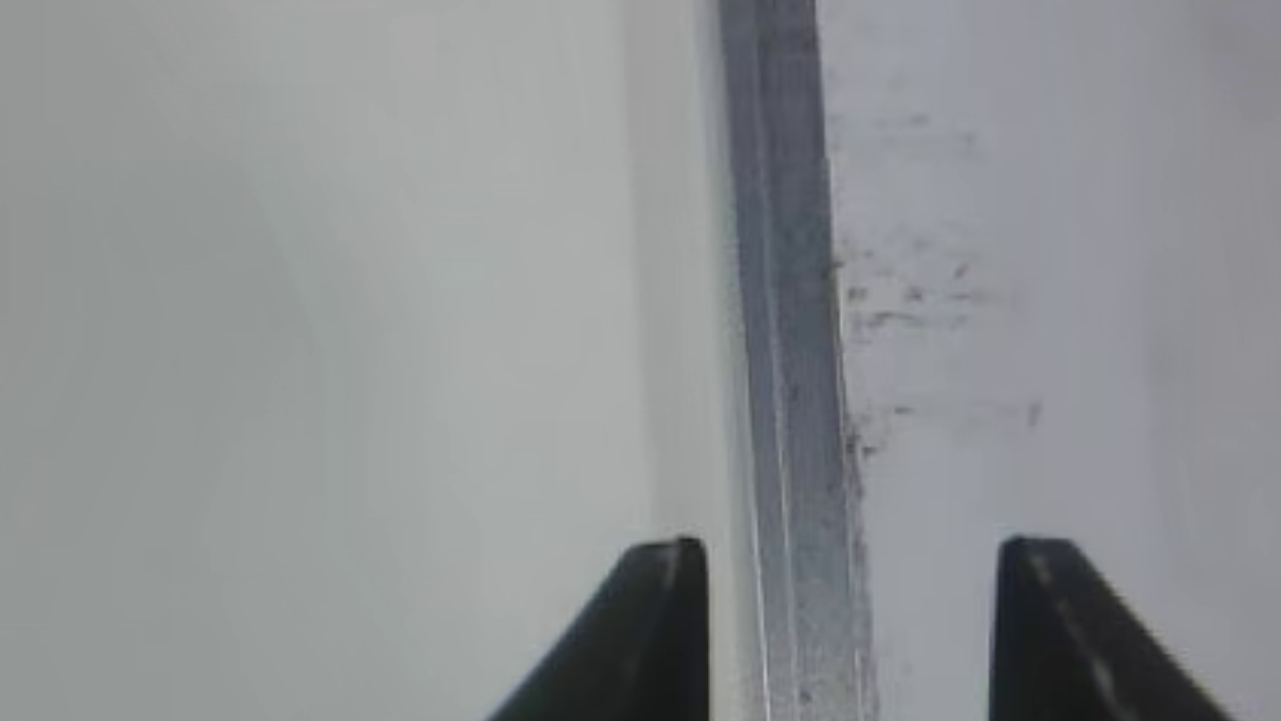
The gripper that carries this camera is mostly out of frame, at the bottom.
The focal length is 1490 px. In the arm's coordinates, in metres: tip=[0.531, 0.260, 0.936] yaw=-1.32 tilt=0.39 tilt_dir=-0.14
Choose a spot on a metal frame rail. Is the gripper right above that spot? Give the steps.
Metal frame rail: at (780, 339)
Spot straight below the gripper: (718, 448)
Offset right in the image ≈ 0.010 m
Offset up in the image ≈ 0.019 m
Image right, in the arm's axes = (cos(yaw), sin(yaw)) = (cos(-1.32), sin(-1.32)) = (0.248, -0.969)
Image up, in the arm's axes = (-sin(yaw), cos(yaw)) = (0.969, 0.248)
Move = offset right * image right + offset up * image up = 0.010 * (0.248, -0.969) + 0.019 * (0.969, 0.248) = (0.021, -0.005) m
Target = tip + move = (0.531, 0.260) + (0.021, -0.005) = (0.552, 0.255) m
Distance to move = sqrt(0.021^2 + (-0.005)^2) = 0.022 m
Lined up (within 0.02 m)? 0.022 >= 0.02, so no
